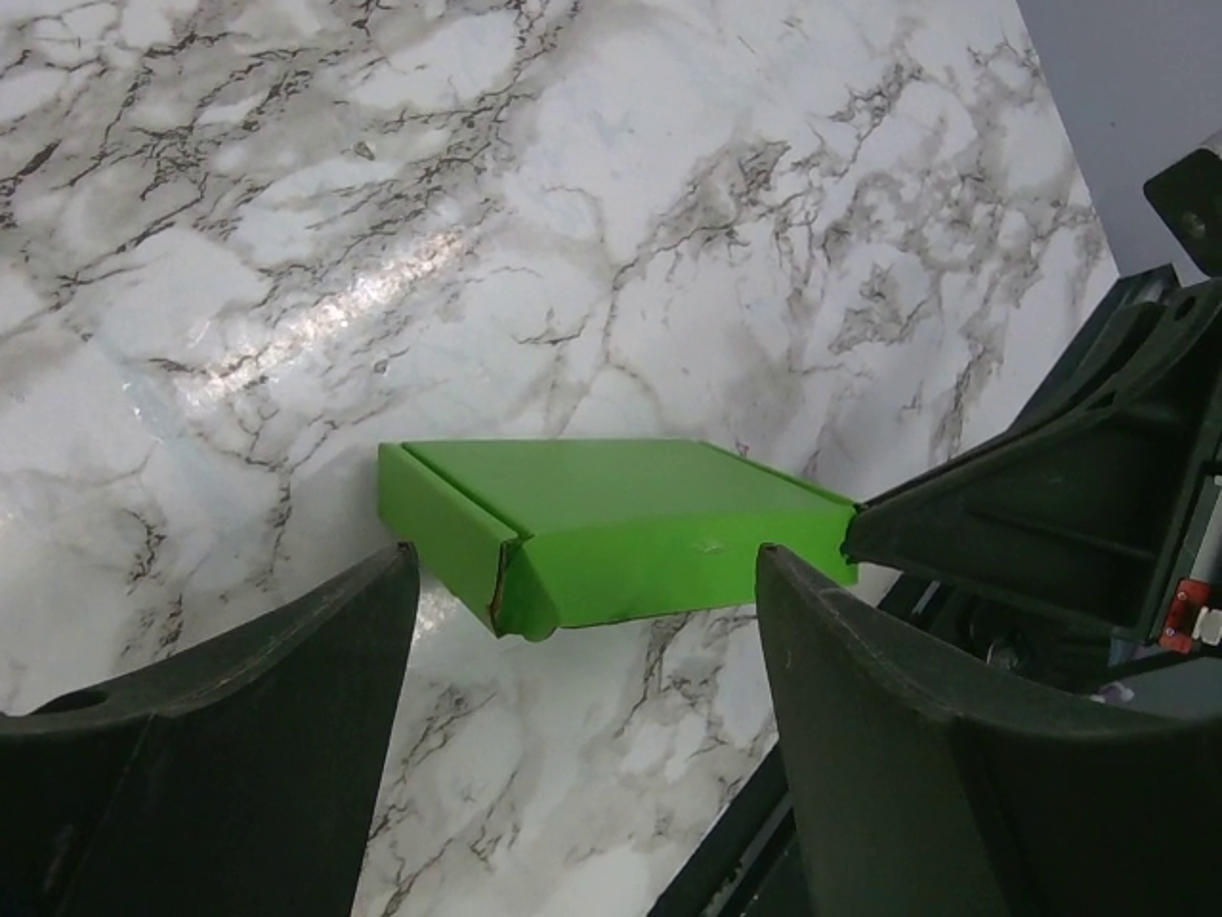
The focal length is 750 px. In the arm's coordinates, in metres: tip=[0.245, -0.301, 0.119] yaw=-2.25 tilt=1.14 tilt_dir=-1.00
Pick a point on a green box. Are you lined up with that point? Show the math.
Green box: at (548, 533)
Spot straight below the gripper: (553, 563)
Gap right in the image: about -0.001 m
Gap up in the image: about 0.007 m
Image right, in the arm's axes = (cos(yaw), sin(yaw)) = (cos(-2.25), sin(-2.25)) = (-0.628, -0.778)
Image up, in the arm's axes = (-sin(yaw), cos(yaw)) = (0.778, -0.628)
Move = gap right * image right + gap up * image up = -0.001 * (-0.628, -0.778) + 0.007 * (0.778, -0.628) = (0.006, -0.004) m
Goal = tip + move = (0.245, -0.301) + (0.006, -0.004) = (0.251, -0.305) m
Distance to move = sqrt(0.006^2 + (-0.004)^2) = 0.007 m
Lined up (within 0.02 m)? 0.007 < 0.02, so yes
